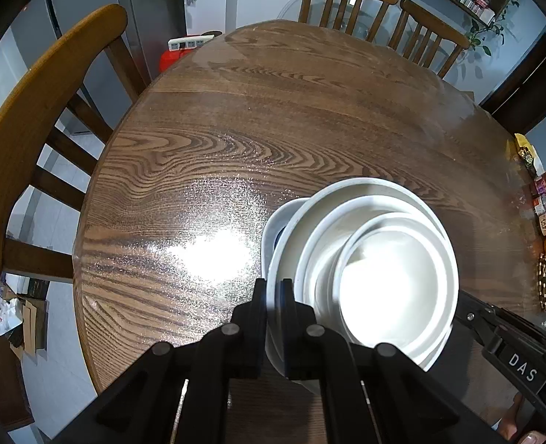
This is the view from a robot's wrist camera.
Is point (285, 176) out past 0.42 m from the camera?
No
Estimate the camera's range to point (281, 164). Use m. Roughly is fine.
0.21 m
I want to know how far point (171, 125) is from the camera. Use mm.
216 mm
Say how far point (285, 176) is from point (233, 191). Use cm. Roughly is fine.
5 cm
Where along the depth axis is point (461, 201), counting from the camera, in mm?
234 mm
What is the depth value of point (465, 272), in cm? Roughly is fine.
20 cm
